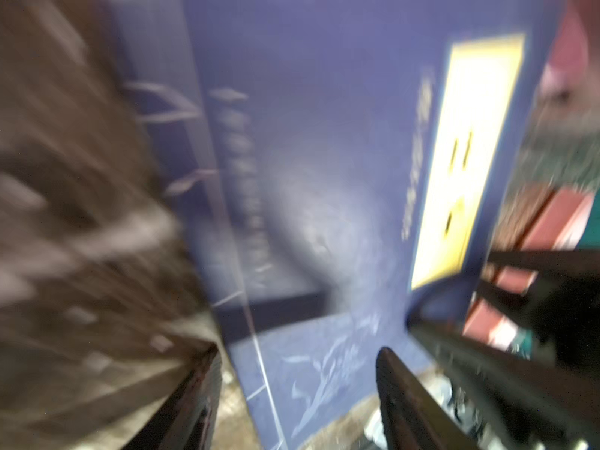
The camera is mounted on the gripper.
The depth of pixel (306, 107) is 64 millimeters.
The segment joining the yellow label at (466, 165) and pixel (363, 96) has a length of 61 millimeters.
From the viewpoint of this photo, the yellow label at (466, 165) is 103 millimeters away.
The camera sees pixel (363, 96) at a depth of 69 millimeters.
